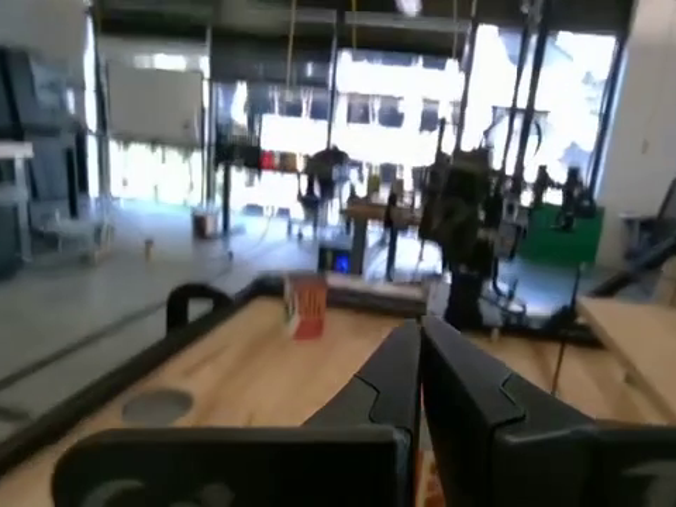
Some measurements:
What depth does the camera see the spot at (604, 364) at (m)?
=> 0.7
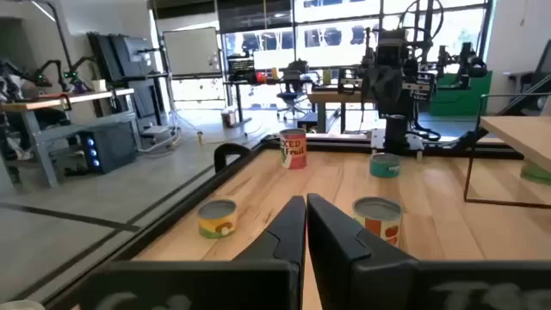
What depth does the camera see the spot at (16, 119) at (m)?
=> 2.8
